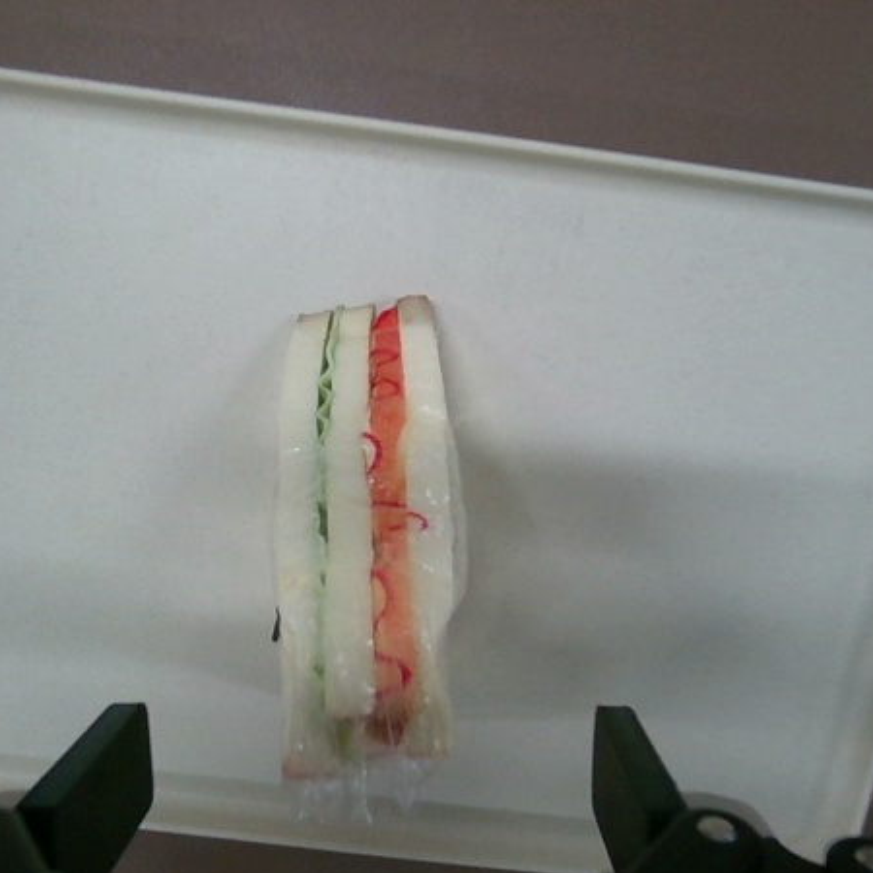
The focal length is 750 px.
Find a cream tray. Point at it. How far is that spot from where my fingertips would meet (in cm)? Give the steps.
Where the fingertips would meet: at (378, 716), depth ~ 16.3 cm
Cream tray: at (720, 427), depth ~ 26.6 cm
Forward = object depth - fingertip depth = 26.6 - 16.3 = 10.3 cm
Right of the fingertips ~ 11.4 cm
Down from the fingertips ~ -6.9 cm
Distance = sqrt(forward**2 + right**2 + down**2) = sqrt(10.3**2 + 11.4**2 + (-6.9)**2) = 16.8 cm
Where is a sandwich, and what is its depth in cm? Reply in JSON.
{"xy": [365, 544], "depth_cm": 19.8}
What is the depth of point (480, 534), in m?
0.28
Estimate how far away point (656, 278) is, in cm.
25.5
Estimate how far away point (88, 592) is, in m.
0.28
